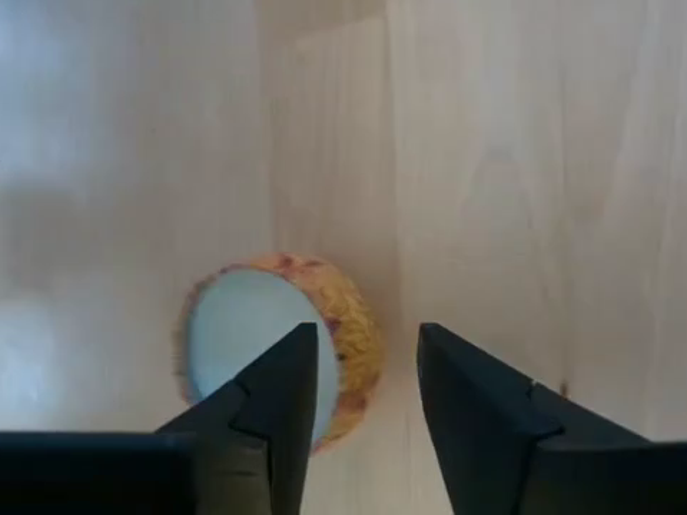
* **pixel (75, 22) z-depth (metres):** 0.201
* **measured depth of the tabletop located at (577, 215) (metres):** 0.122
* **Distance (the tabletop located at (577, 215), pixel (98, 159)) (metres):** 0.188
